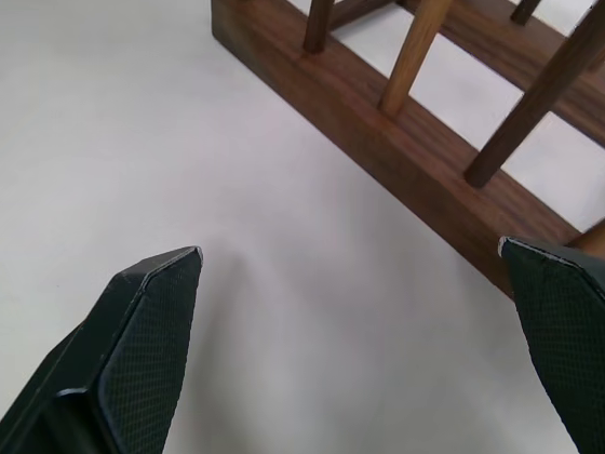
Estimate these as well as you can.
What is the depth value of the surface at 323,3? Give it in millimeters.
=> 142
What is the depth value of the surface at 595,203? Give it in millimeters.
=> 168
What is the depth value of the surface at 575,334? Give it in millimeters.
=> 72
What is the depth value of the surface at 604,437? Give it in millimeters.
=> 65
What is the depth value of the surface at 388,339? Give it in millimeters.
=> 121
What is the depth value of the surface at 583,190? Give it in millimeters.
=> 171
